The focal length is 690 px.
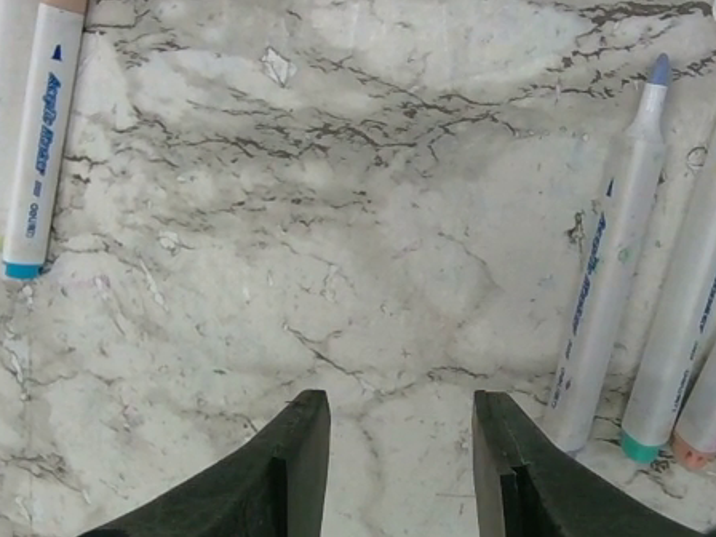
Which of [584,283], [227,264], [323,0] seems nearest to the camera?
[584,283]

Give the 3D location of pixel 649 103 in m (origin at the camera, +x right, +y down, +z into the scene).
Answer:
(0.071, -0.040, 0.165)

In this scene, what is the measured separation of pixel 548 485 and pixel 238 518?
0.129 feet

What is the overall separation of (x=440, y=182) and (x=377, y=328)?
49 millimetres

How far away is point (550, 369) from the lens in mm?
195

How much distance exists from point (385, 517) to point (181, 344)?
9.1 cm

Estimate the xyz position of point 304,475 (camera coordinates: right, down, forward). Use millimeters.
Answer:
(-8, 34, 111)

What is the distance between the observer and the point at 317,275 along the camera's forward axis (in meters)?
0.22

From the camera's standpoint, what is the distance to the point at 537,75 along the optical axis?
18.3 centimetres

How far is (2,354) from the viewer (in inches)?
10.96

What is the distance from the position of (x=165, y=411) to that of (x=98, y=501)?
0.181 ft

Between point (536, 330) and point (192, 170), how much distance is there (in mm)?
119

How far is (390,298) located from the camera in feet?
0.69

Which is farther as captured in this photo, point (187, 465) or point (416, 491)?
point (187, 465)

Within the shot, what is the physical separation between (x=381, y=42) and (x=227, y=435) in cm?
14.0

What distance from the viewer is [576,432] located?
0.19m

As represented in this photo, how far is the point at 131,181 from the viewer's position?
239 millimetres

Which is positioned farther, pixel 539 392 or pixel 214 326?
pixel 214 326

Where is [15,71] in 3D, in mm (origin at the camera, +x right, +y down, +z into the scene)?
(-107, -62, 235)

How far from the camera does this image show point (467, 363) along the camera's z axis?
0.20 metres

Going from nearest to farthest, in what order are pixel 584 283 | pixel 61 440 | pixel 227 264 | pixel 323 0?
pixel 584 283 < pixel 323 0 < pixel 227 264 < pixel 61 440

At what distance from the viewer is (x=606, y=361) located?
0.18 meters

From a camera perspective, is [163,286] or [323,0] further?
[163,286]
